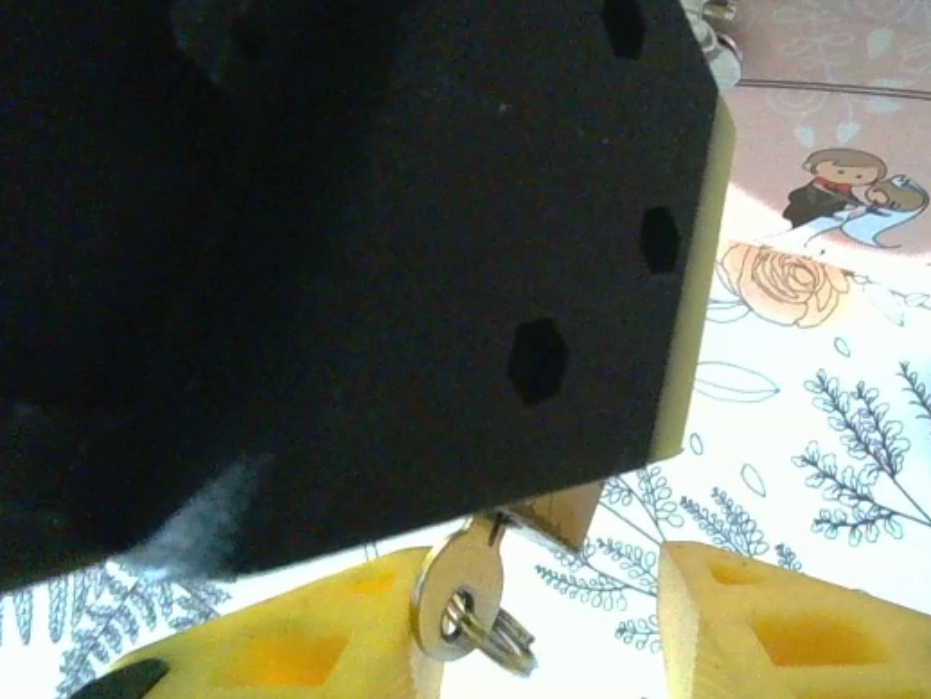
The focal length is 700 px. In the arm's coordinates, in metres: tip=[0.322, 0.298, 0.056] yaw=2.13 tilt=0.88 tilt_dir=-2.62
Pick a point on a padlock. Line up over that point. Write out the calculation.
Padlock: pixel (556, 513)
Where the gripper would land: (555, 577)
Error right in the picture ~ 0.000 m
Error up in the picture ~ 0.006 m
Picture right, in the arm's axes = (cos(yaw), sin(yaw)) = (cos(2.13), sin(2.13)) = (-0.531, 0.848)
Picture up, in the arm's axes = (-sin(yaw), cos(yaw)) = (-0.848, -0.531)
Move = error right * picture right + error up * picture up = 0.000 * (-0.531, 0.848) + 0.006 * (-0.848, -0.531) = (-0.005, -0.003) m
Target = tip + move = (0.322, 0.298) + (-0.005, -0.003) = (0.317, 0.295) m
Distance to move = sqrt((-0.005)**2 + (-0.003)**2) = 0.006 m
Lined up to begin with (within 0.02 m)? 0.006 < 0.02, so yes
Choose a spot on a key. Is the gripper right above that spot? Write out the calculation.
Key: pixel (448, 599)
Where the gripper would land: (555, 577)
Error right in the picture ~ -0.013 m
Error up in the picture ~ -0.004 m
Picture right, in the arm's axes = (cos(yaw), sin(yaw)) = (cos(2.13), sin(2.13)) = (-0.531, 0.848)
Picture up, in the arm's axes = (-sin(yaw), cos(yaw)) = (-0.848, -0.531)
Move = error right * picture right + error up * picture up = -0.013 * (-0.531, 0.848) + (-0.004) * (-0.848, -0.531) = (0.010, -0.009) m
Target = tip + move = (0.322, 0.298) + (0.010, -0.009) = (0.332, 0.289) m
Distance to move = sqrt(0.010**2 + (-0.009)**2) = 0.013 m
Lined up (within 0.02 m)? 0.013 < 0.02, so yes
